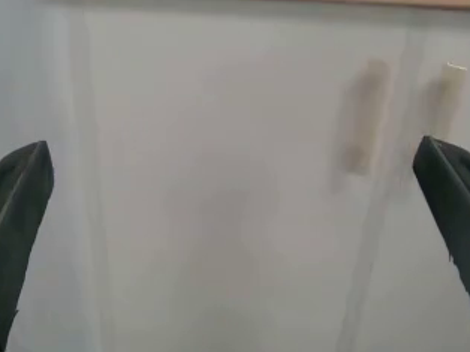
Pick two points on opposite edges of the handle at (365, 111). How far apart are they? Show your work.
Physical size ≈ 14.6 cm
Edge pixels: (353, 173), (376, 60)
Size in the image = √((376 − 353)² + (173 − 60)²) = 115 px
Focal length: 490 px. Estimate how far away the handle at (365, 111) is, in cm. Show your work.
Distance from the camera = focal length × physical size ÷ size in the image = 490 × 14.6 ÷ 115 = 62.2 cm
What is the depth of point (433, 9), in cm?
51.5
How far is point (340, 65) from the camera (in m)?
0.561
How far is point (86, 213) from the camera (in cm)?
71.2
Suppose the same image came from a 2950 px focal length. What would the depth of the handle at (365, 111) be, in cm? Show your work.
Distance from the camera = focal length × physical size ÷ size in the image = 2950 × 14.6 ÷ 115 = 374.5 cm
